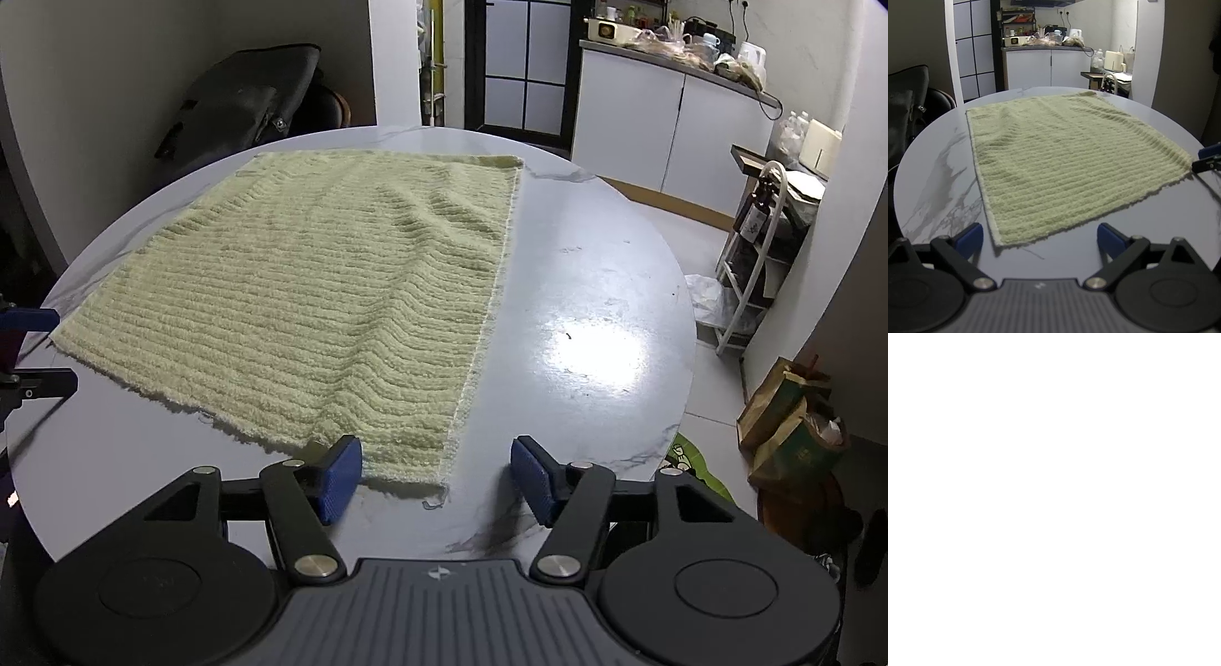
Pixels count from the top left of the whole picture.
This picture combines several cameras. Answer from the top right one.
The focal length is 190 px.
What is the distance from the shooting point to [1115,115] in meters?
0.37

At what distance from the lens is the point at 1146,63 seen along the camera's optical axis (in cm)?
103.5

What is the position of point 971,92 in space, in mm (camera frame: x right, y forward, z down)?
(-1093, 2291, -1026)

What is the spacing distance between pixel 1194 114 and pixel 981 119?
5.561 feet

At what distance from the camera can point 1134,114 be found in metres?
0.40

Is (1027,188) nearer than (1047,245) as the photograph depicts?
No

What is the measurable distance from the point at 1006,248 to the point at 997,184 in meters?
0.08

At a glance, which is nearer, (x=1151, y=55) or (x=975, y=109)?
(x=975, y=109)

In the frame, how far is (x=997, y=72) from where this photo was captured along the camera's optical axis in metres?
2.22

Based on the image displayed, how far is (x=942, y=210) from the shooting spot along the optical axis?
16.2 cm

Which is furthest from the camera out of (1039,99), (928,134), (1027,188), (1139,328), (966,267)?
(1039,99)

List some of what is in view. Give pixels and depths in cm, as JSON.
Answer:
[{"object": "round marble desk", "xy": [938, 179], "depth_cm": 19.8}, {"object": "green ribbed towel", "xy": [1062, 164], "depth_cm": 22.8}]

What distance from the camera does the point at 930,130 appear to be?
30.5 cm

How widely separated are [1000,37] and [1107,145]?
2360 millimetres

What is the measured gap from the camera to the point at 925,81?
1.789ft

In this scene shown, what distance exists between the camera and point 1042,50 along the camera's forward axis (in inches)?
69.99

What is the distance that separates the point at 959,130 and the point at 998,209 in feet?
0.66

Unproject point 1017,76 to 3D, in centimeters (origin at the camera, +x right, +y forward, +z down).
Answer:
(-38.2, 187.8, -97.5)
